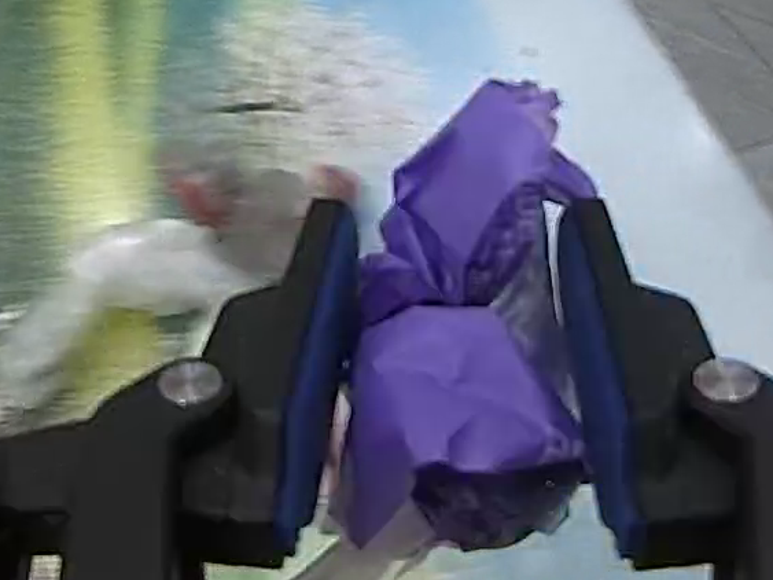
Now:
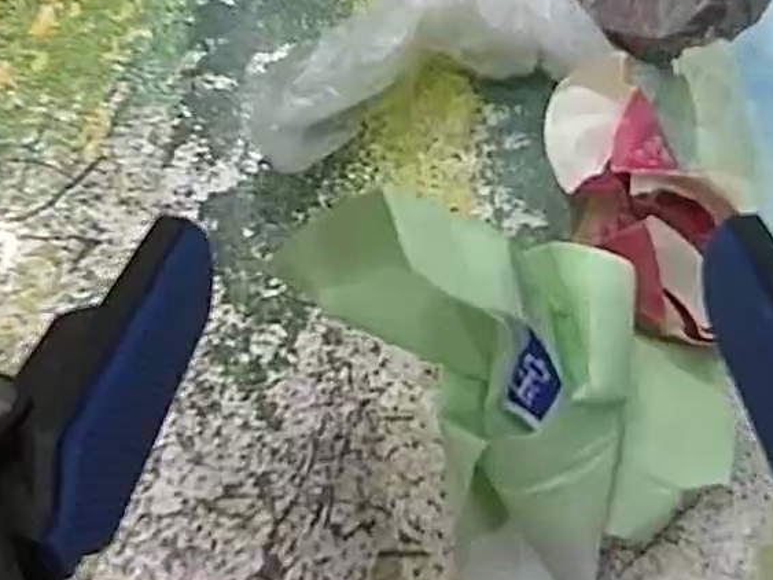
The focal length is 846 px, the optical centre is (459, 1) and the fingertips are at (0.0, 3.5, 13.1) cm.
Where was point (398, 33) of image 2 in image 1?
[83, 303]
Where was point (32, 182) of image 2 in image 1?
out of view
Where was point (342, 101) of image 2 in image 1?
[52, 354]
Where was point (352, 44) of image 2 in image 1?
[54, 313]
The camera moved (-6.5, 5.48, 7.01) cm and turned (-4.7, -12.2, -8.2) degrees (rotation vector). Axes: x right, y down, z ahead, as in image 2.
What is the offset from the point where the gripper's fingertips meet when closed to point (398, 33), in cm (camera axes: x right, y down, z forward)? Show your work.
Match in image 1: (83, 303)
Lens distortion: too large to triangulate
Depth ≈ 20.4 cm
Right of the camera = (x - centre x) · depth / focal length = (398 - 459) · 20.4 / 846 = -1.5 cm
Down from the camera = (y - centre y) · depth / focal length = (33 - 1) · 20.4 / 846 = 0.8 cm
Offset = (right, down, depth) - fingertips = (-1.5, 0.8, 20.4) - (0.0, 3.5, 13.1) = (-1.5, -2.7, 7.3) cm
Would closing now pinch that exact spot? no
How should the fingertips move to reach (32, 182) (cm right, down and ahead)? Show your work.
Match in image 1: out of view, so can't triangulate
Depth ≈ 18.4 cm
Right of the camera ≈ -10.4 cm
Down from the camera ≈ 4.4 cm
Offset = (right, down, depth) - fingertips = (-10.4, 4.4, 18.4) - (0.0, 3.5, 13.1) = (-10.4, 0.9, 5.3) cm
Would closing now pinch that exact spot? no
